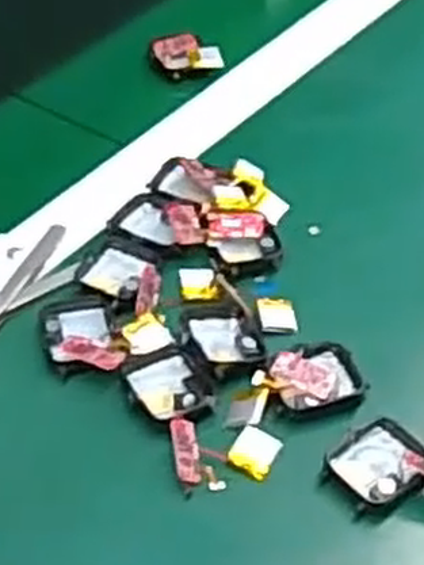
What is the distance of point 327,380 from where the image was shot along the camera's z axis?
18.85 inches

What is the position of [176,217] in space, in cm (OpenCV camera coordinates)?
(-2.0, -3.5, 55.7)

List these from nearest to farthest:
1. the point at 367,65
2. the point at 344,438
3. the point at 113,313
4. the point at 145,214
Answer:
the point at 344,438 < the point at 113,313 < the point at 145,214 < the point at 367,65

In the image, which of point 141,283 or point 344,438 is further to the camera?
point 141,283

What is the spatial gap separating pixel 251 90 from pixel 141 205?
0.447 feet

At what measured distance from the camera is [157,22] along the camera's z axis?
0.714 meters

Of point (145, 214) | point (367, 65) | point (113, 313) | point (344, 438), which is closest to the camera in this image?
point (344, 438)

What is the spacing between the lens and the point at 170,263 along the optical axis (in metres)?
0.537

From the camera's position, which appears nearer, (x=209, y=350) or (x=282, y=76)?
(x=209, y=350)

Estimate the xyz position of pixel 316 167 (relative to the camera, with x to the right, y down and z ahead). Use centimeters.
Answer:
(6.3, -6.9, 61.7)

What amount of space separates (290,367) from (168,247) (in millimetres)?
106

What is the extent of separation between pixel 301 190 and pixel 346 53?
160mm

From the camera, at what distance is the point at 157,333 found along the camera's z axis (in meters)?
0.500

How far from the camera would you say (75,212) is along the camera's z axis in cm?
57.6

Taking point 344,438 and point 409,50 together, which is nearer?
point 344,438

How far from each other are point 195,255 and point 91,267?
56 millimetres

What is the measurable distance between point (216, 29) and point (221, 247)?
236 mm

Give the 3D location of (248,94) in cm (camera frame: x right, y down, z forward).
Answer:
(2.3, -12.1, 65.6)

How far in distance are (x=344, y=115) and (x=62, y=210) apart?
20.5 centimetres

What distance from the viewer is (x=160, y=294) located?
0.520 meters

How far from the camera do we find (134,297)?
51.7cm

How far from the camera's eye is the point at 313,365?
484 millimetres

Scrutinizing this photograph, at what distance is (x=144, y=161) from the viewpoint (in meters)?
0.605
